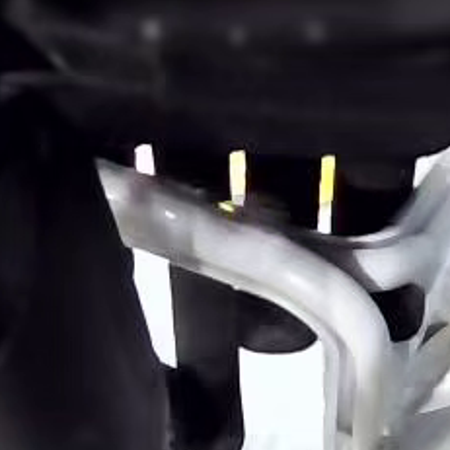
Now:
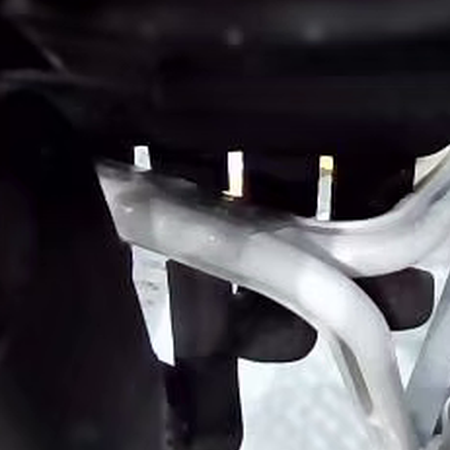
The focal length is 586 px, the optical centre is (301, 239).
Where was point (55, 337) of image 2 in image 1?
on the gripper
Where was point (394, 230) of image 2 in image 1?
moved
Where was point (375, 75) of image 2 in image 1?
on the gripper
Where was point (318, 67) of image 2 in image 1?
on the gripper
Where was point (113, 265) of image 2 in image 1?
on the gripper
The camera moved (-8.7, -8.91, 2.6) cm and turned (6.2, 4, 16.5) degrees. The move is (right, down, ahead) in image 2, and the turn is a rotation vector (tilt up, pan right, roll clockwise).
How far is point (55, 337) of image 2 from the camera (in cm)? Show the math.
Same point in image 1: it moves with the camera, so can't triangulate
Estimated depth ~ 5.4 cm
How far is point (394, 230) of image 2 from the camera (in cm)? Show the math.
Same point in image 1: it moved, so can't triangulate
Estimated depth ~ 9.2 cm
